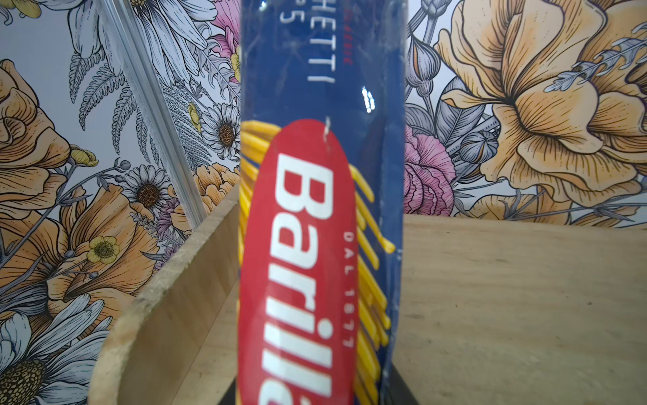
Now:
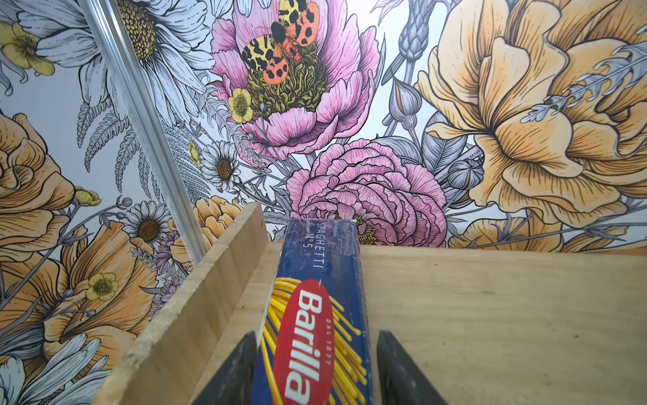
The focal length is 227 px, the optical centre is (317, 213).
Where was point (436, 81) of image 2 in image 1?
[458, 41]
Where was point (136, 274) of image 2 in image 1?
[137, 239]
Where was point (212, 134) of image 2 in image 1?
[213, 95]
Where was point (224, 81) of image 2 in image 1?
[227, 35]
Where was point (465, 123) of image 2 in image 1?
[484, 90]
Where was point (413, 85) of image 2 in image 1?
[433, 46]
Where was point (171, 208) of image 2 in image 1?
[170, 174]
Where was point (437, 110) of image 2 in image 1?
[456, 75]
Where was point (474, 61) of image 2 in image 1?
[502, 19]
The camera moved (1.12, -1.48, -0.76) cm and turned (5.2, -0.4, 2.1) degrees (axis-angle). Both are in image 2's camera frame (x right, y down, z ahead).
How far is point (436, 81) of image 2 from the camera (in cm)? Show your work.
Same point in image 1: (458, 41)
Lens distortion: small, but non-square pixels can throw off triangulation
Depth by eye ~ 33.0 cm
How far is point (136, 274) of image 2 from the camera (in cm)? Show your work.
Same point in image 1: (137, 239)
Lens distortion: small
Without the rotation = (137, 239) rotated by (-5.2, 0.4, -2.1) degrees = (138, 267)
Disparity in y = 267 - 274 = -7 px, too small to triangulate
Depth by eye ~ 55.7 cm
